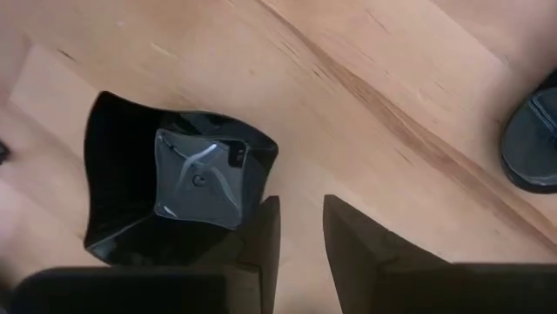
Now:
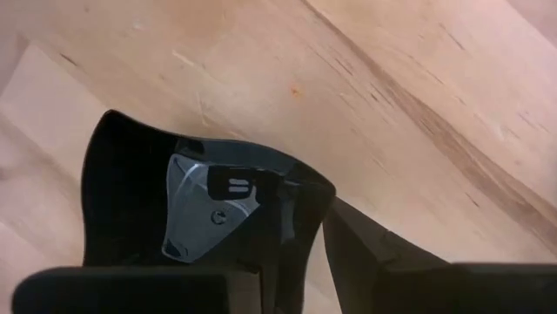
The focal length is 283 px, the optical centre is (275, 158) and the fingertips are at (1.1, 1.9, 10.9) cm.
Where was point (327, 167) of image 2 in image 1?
[280, 134]
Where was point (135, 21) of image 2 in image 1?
[119, 20]
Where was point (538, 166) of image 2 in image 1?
[452, 123]
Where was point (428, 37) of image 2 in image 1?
[358, 21]
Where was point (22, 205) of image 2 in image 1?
[37, 179]
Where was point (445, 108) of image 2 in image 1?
[374, 79]
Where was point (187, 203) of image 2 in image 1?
[173, 171]
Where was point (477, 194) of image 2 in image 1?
[405, 149]
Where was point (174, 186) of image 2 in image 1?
[162, 157]
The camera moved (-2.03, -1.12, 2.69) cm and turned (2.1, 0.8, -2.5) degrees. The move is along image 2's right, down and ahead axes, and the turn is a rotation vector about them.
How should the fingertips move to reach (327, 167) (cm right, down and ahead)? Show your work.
Match in image 1: (280, 134)
Lens distortion: small
With the camera's turn undone = (280, 134) rotated by (-2.1, -0.8, 2.5) degrees = (277, 145)
Disparity in x = 277 - 327 = -50 px
Pixels from centre = 277 - 275 = 2 px
Depth = (focal length × move right - pixels from centre × move ahead) / disparity = (283 × (-2.03) - 2 × 2.69) / (-50) = (-574.49 - 5.38) / (-50) = -579.87 / (-50) = 11.6 cm
Right of the camera = (x - centre x) × depth / focal length = (327 - 275) × 11.6 / 283 = 2.1 cm
Down from the camera = (y - centre y) × depth / focal length = (167 - 158) × 11.6 / 283 = 0.4 cm
Offset = (right, down, depth) - fingertips = (2.1, 0.4, 11.6) - (1.1, 1.9, 10.9) = (1.0, -1.5, 0.7) cm
Would closing now pinch that exact spot? maybe
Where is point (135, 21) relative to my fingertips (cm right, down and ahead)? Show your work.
Match in image 1: (119, 20)
Lens distortion: small
With the camera's turn undone = (119, 20) rotated by (-2.1, -0.8, 2.5) degrees = (122, 25)
Disparity in x = 122 - 135 = -13 px
Pixels from centre = 122 - 275 = -153 px
Depth = (focal length × move right - pixels from centre × move ahead) / disparity = (283 × (-2.03) - (-153) × 2.69) / (-13) = (-574.49 - (-411.57)) / (-13) = -162.92 / (-13) = 12.5 cm
Right of the camera = (x - centre x) × depth / focal length = (135 - 275) × 12.5 / 283 = -6.2 cm
Down from the camera = (y - centre y) × depth / focal length = (21 - 158) × 12.5 / 283 = -6.1 cm
Offset = (right, down, depth) - fingertips = (-6.2, -6.1, 12.5) - (1.1, 1.9, 10.9) = (-7.3, -8.0, 1.6) cm
Would closing now pinch that exact spot? no
